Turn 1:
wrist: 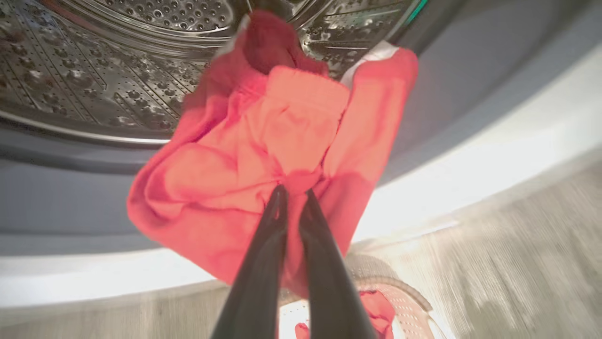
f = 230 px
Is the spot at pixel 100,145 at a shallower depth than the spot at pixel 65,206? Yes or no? No.
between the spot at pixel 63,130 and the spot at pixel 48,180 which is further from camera The spot at pixel 63,130.
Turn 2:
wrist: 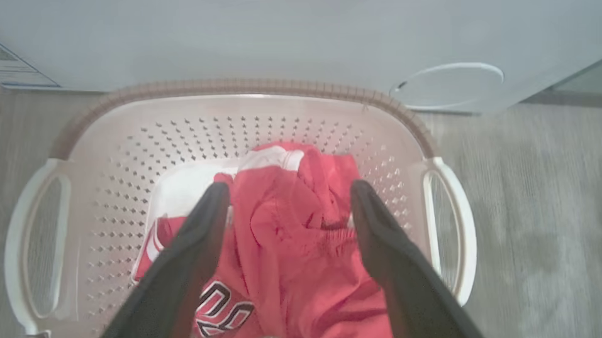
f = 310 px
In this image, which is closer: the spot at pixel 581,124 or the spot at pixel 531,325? The spot at pixel 531,325.
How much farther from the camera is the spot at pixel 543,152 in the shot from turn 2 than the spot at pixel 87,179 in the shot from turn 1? 31.4 cm.
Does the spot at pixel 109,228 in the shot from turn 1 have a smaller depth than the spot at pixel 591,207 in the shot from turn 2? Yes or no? Yes.
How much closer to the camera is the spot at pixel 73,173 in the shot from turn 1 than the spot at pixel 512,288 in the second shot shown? 25.5 cm.
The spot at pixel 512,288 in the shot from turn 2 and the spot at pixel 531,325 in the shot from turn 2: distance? 5.6 cm.
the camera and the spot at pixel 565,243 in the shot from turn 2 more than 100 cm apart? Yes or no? No.
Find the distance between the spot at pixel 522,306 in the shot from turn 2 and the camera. 41.4 cm.
